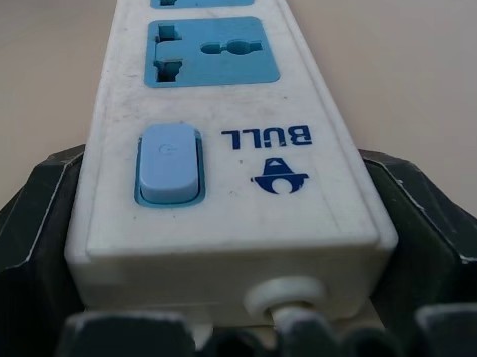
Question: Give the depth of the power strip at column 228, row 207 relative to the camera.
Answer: 6.7cm

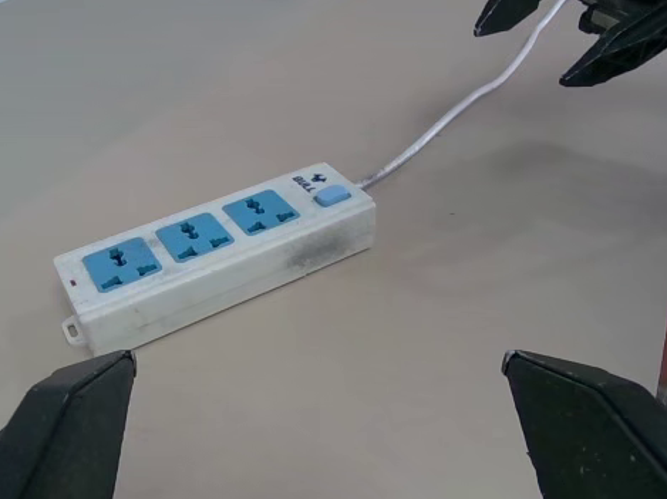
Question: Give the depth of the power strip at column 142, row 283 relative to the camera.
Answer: 27.8cm

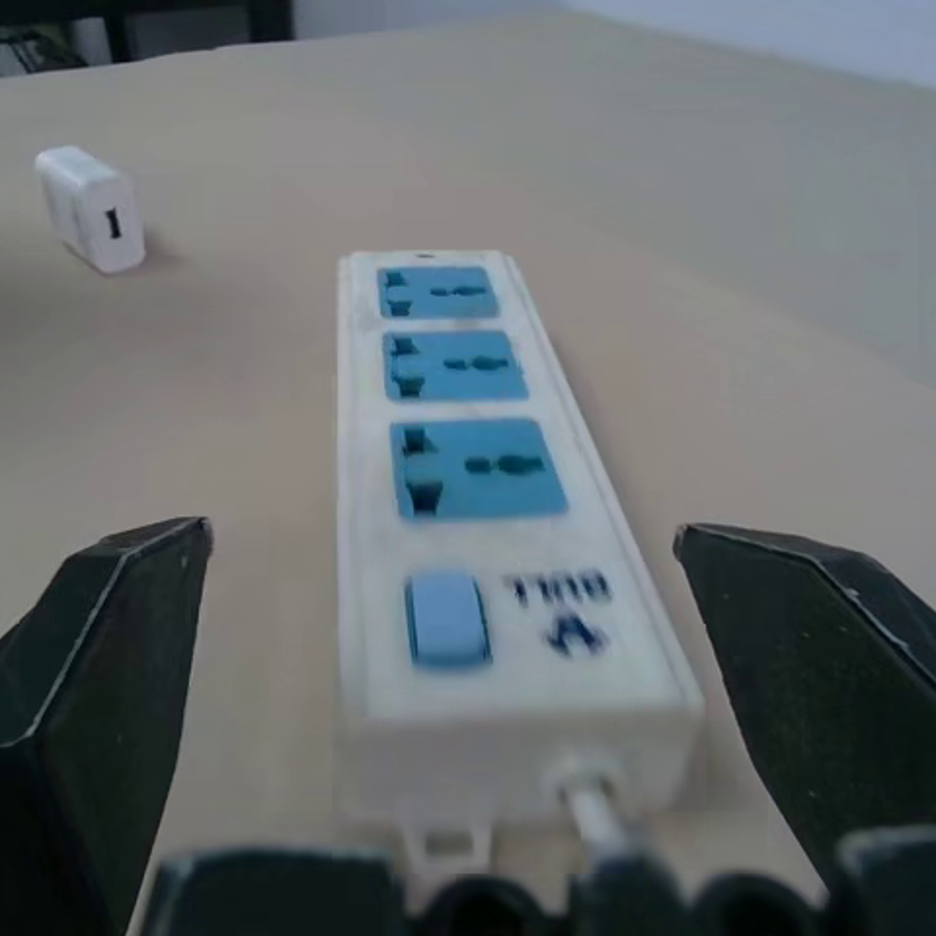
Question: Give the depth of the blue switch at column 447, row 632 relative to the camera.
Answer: 12.4cm

